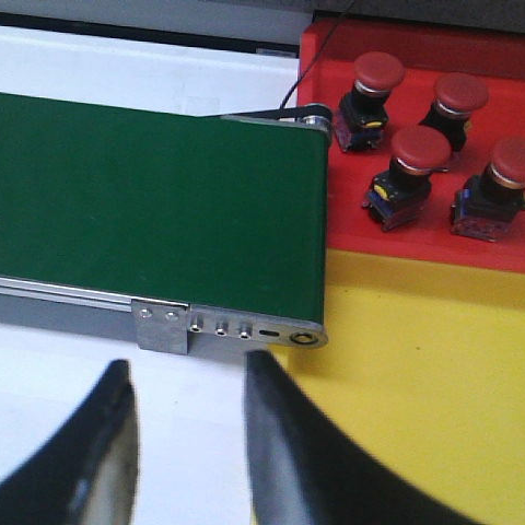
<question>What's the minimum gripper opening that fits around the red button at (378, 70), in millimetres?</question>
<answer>36 millimetres</answer>
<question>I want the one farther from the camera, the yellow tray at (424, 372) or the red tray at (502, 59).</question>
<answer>The red tray</answer>
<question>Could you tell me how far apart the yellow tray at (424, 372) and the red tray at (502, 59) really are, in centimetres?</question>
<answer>31.8 centimetres</answer>
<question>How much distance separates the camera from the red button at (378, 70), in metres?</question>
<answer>0.407 metres</answer>
